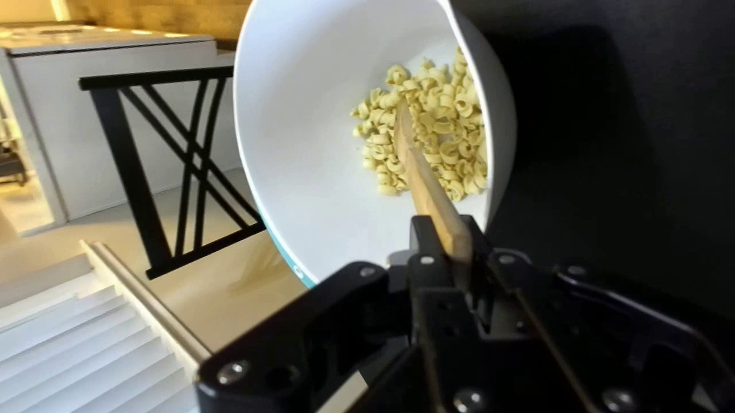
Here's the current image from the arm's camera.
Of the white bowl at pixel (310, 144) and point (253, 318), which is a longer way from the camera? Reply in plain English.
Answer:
Point (253, 318) sits farther back.
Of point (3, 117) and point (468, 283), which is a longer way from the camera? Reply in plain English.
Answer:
Point (3, 117) sits farther back.
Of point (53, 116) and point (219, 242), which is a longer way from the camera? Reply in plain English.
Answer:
Point (53, 116) sits farther back.
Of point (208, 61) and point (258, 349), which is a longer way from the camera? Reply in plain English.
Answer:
Point (208, 61) sits farther back.
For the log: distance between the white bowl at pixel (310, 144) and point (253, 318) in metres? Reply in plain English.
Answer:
Around 0.841 metres, point to point.
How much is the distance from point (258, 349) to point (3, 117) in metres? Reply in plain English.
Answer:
It comes to 1.923 metres.
